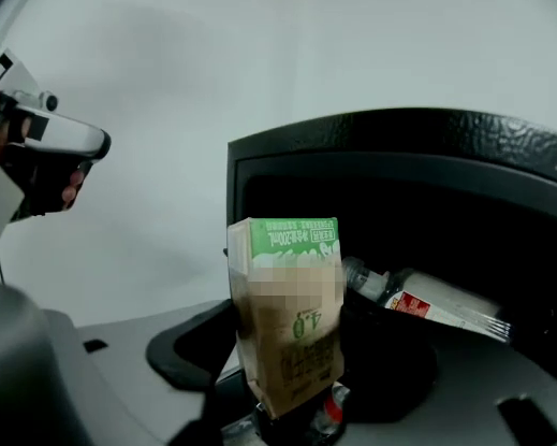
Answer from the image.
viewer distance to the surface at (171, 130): 36.0 centimetres
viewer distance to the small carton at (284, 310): 6.6 centimetres
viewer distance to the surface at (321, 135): 8.2 centimetres
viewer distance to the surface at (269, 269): 6.7 centimetres
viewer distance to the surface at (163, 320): 40.9 centimetres
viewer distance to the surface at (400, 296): 12.3 centimetres
